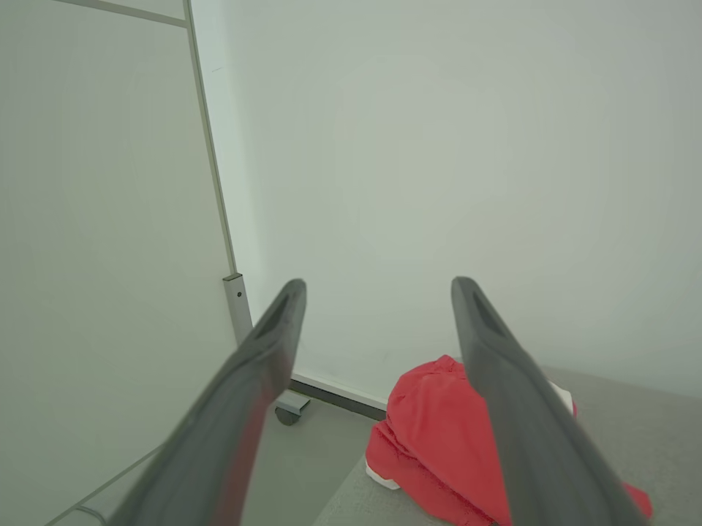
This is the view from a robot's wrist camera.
What's the z-distance of point [257, 165] from the camera (centimetres)? Leave out the unit. 88.0
What's the z-distance of the garment at [431, 423] from the camera (centimetres)? Leave out the unit. 33.9
What's the z-distance of point [189, 90] from the camera (centimetres)? Leave out the unit. 77.0
What's the z-distance of point [474, 231] from the camera (centimetres)? Leave out the unit. 62.3
What's the z-distance of point [322, 332] from the camera (centimetres)? Leave out the unit. 87.7
